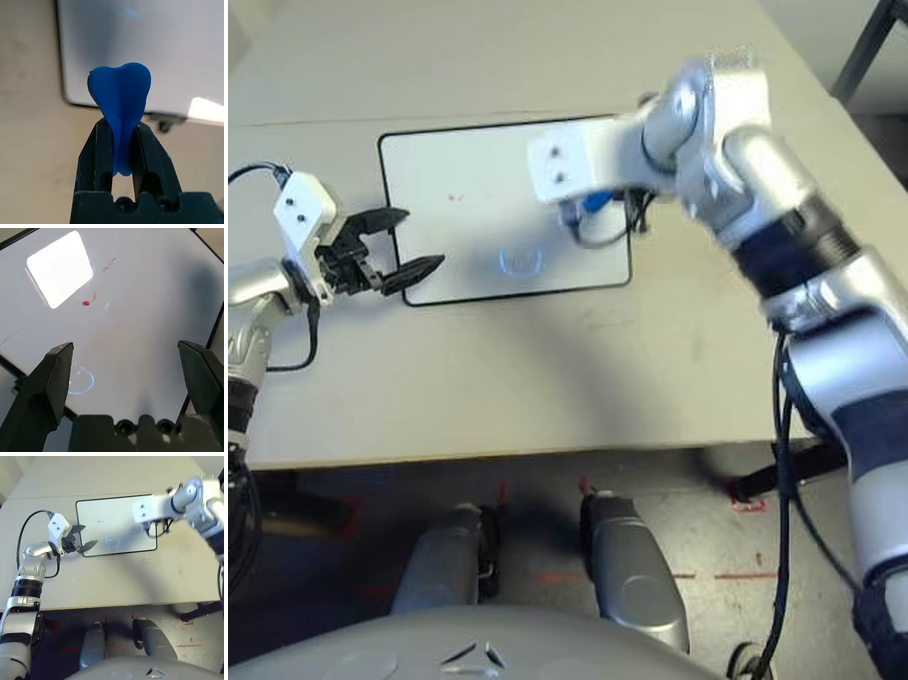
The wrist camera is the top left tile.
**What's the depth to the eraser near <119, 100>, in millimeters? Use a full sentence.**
Measured from the camera, the eraser near <119, 100> is 102 mm away.

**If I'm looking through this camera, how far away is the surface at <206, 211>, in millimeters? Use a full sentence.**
In camera coordinates, the surface at <206, 211> has a depth of 64 mm.

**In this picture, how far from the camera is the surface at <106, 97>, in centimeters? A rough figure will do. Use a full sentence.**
The surface at <106, 97> appears at a camera distance of 10 cm.

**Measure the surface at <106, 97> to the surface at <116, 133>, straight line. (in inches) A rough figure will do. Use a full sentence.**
The segment joining the surface at <106, 97> and the surface at <116, 133> has a length of 1 in.

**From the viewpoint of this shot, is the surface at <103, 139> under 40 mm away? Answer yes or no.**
No

